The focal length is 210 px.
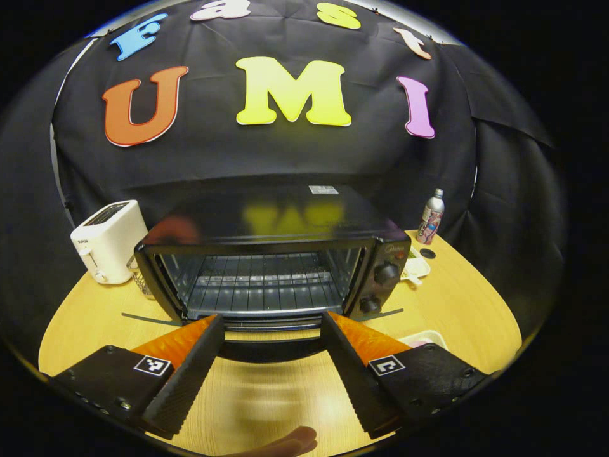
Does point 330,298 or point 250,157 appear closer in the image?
point 330,298

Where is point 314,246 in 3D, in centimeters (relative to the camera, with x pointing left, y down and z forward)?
(-1.1, 2.1, 20.6)

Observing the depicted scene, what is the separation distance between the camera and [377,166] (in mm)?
609

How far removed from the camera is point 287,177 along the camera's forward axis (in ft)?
1.878

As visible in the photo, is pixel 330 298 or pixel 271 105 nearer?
pixel 330 298

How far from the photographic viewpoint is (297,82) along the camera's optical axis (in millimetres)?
442

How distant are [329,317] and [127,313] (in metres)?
0.394

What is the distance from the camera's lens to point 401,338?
269mm

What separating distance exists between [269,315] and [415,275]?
13.00 inches

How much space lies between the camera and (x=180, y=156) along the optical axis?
46.5 cm

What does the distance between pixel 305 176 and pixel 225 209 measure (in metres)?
0.363

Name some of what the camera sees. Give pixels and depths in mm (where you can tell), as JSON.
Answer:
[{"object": "white toaster", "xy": [109, 241], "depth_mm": 268}, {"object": "small metal bottle", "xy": [431, 216], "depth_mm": 496}, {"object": "wooden worktop", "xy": [461, 304]}, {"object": "black cloth wall", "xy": [277, 158], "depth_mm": 542}, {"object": "black electric oven", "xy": [277, 254]}]

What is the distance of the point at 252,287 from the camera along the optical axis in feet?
1.063

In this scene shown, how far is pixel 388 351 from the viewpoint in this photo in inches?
3.31

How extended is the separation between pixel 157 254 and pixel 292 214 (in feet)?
0.570

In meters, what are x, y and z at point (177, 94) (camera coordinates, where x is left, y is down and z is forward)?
(0.333, -0.443, 0.367)

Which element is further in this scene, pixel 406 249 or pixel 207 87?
pixel 207 87

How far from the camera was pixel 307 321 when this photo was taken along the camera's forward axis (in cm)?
28.6
